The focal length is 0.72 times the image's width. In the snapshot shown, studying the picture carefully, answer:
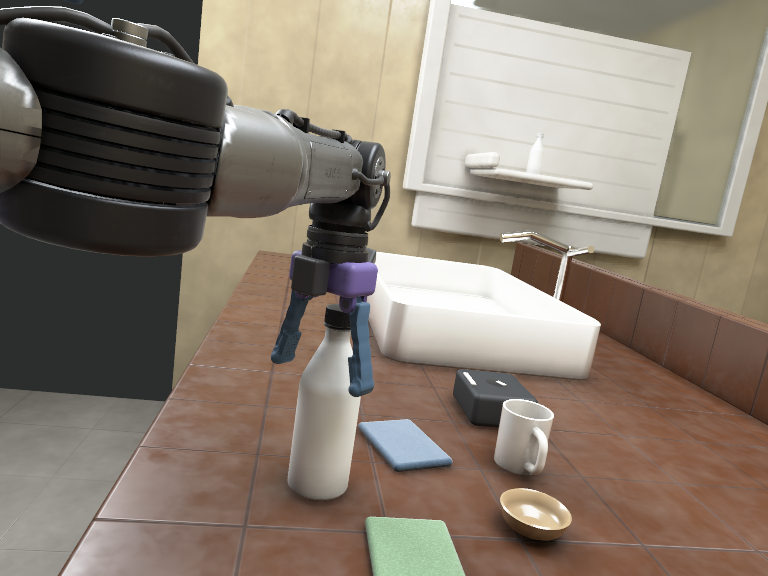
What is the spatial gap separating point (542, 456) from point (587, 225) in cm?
220.4

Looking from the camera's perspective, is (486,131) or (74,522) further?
(486,131)

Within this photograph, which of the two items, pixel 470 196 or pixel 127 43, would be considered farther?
pixel 470 196

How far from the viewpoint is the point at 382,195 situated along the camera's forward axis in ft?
8.646

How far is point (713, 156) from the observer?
8.938 feet

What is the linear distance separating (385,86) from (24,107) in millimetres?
2471

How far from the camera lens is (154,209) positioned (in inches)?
9.70

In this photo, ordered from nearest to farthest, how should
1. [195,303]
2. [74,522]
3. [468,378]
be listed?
1. [468,378]
2. [74,522]
3. [195,303]

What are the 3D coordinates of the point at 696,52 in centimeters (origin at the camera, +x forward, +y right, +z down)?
(260.8, 145.2, -109.4)

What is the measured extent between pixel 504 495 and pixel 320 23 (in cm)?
230.9

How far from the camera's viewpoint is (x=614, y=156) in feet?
8.726

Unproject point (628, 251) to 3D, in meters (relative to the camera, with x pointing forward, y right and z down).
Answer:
(2.769, 1.206, -0.180)

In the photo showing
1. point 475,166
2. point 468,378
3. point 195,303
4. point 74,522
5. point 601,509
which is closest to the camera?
point 601,509

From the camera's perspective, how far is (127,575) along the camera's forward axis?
487 mm

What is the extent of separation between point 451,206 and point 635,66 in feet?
3.480

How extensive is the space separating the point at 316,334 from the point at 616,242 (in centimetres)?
198.1

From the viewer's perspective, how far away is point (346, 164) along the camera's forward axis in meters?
0.489

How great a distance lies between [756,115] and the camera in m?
2.689

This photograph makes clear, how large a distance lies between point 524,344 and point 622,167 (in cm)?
183.7

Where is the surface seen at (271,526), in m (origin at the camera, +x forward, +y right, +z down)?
(0.582, -0.117, 0.247)

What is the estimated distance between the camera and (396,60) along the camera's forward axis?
2520 mm

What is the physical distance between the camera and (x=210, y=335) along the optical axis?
116.8cm

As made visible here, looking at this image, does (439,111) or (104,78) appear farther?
(439,111)
